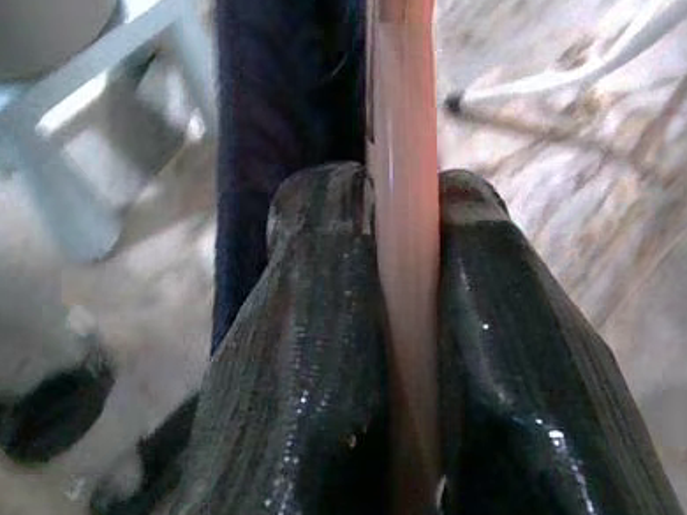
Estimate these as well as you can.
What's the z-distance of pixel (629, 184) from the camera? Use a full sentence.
From where the picture was taken, pixel (629, 184) is about 960 mm away.
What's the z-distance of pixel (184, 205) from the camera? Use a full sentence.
From where the picture was taken, pixel (184, 205) is about 1035 mm away.
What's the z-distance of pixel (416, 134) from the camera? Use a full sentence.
From where the picture was taken, pixel (416, 134) is about 71 mm away.
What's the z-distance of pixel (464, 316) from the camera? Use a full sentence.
From where the picture was taken, pixel (464, 316) is about 63 mm away.
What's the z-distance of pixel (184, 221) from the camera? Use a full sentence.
From where the picture was taken, pixel (184, 221) is about 1023 mm away.
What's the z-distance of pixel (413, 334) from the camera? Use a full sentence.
From where the picture was taken, pixel (413, 334) is about 67 mm away.
